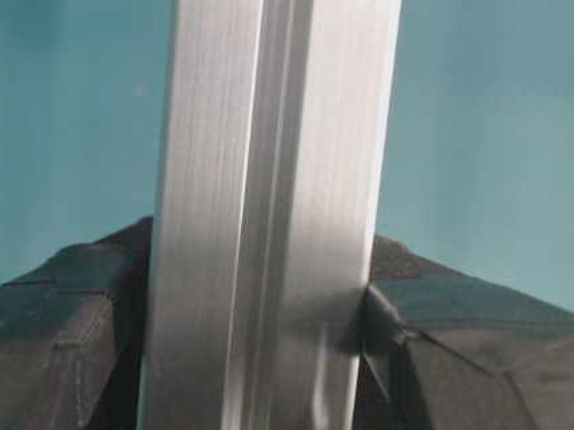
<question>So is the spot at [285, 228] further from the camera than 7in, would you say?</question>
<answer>No</answer>
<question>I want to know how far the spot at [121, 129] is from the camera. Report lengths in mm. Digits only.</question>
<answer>422</answer>
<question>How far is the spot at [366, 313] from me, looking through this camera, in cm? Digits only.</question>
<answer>11.1</answer>
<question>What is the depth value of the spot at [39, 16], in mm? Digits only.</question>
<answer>406</answer>
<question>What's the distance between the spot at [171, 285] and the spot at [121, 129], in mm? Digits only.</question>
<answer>322</answer>
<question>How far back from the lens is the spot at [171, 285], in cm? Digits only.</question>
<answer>11.2</answer>
